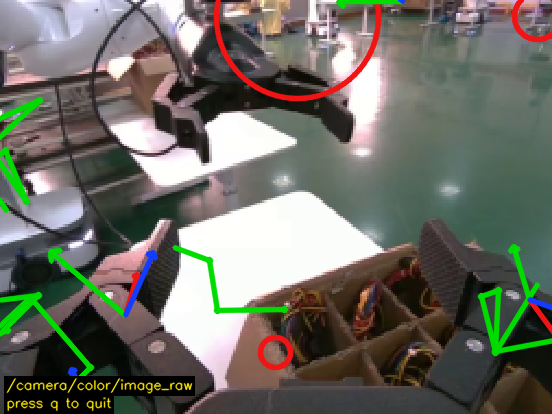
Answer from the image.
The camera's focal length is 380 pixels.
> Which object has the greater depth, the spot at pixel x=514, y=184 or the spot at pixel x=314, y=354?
spot at pixel x=514, y=184
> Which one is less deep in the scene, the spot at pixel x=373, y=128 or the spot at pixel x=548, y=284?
spot at pixel x=548, y=284
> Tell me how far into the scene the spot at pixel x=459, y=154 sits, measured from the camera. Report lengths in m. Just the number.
2.77
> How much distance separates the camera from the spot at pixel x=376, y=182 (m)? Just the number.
2.50
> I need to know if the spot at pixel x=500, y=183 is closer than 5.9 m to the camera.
yes
